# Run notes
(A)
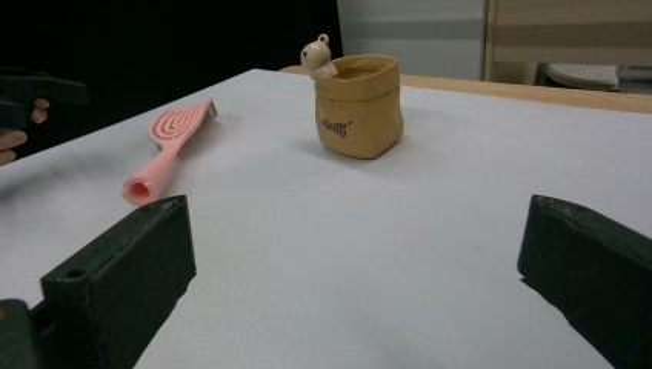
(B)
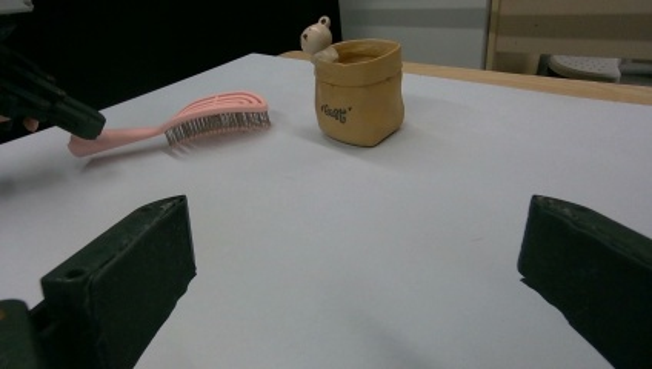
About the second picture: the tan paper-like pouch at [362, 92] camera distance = 274 mm.
